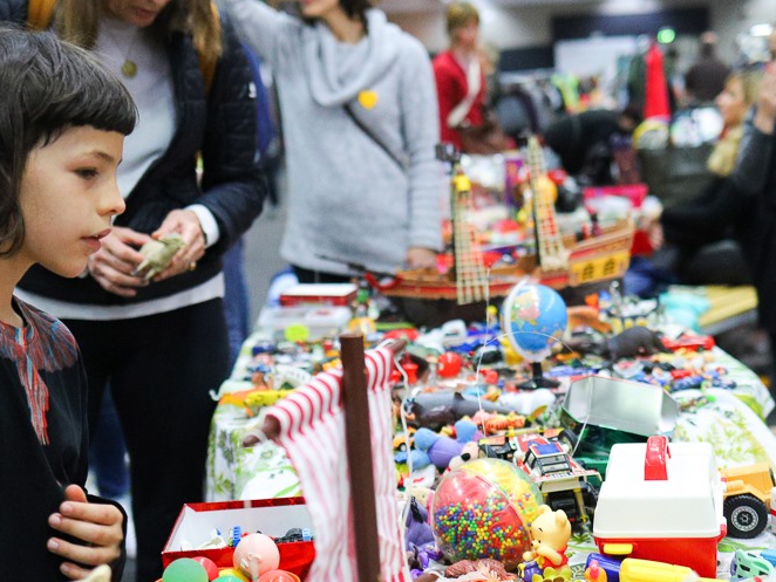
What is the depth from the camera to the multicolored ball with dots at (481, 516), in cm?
151.4
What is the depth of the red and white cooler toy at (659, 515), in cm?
145.1
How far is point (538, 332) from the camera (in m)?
2.361
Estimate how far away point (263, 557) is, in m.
1.429
